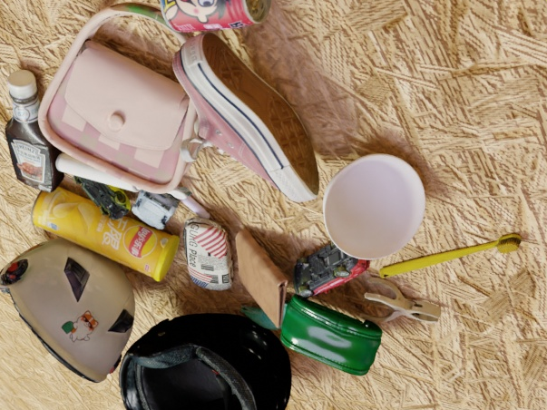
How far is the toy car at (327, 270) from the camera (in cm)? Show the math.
Edges: (299, 295), (366, 259)
Physical size across the line of sight ≈ 9.7 cm
Apparent size = √((366 - 299)² + (295 - 259)²) = 76 px
Focal length ≈ 830 px
Depth = focal length × physical size / apparent size = 830 × 9.7 / 76 = 105.9 cm
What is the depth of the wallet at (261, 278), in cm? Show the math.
Edges: (241, 228), (278, 328)
Physical size across the line of sight ≈ 14.5 cm
Apparent size = √((278 - 241)² + (328 - 228)²) = 107 px
Depth = focal length × physical size / apparent size = 830 × 14.5 / 107 = 112.5 cm
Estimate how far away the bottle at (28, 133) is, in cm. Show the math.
Edges: (12, 71), (46, 192)
Physical size across the line of sight ≈ 17.1 cm
Apparent size = √((46 - 12)² + (192 - 71)²) = 126 px
Depth = focal length × physical size / apparent size = 830 × 17.1 / 126 = 112.6 cm
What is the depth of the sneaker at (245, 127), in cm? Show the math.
Edges: (174, 56), (318, 191)
Physical size across the line of sight ≈ 21.5 cm
Apparent size = √((318 - 174)² + (191 - 56)²) = 197 px
Depth = focal length × physical size / apparent size = 830 × 21.5 / 197 = 90.6 cm
